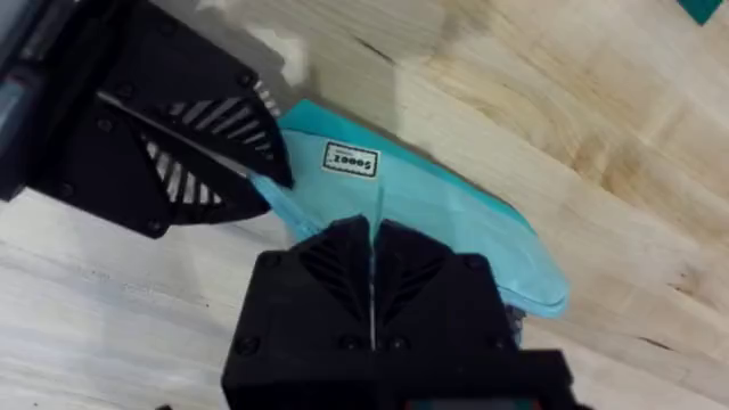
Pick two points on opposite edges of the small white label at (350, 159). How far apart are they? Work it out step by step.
True size ≈ 3.2 cm
Edges: (325, 154), (377, 165)
Apparent size = sqrt((377 - 325)^2 + (165 - 154)^2) = 53 px
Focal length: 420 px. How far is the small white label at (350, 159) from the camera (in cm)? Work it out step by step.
Distance = focal length * true size / apparent size = 420 * 3.2 / 53 = 25.4 cm
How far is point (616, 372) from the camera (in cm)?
42.9
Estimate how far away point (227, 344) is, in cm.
33.4
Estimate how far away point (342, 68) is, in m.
0.275
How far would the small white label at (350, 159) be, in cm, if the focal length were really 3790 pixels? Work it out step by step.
Distance = focal length * true size / apparent size = 3790 * 3.2 / 53 = 228.8 cm
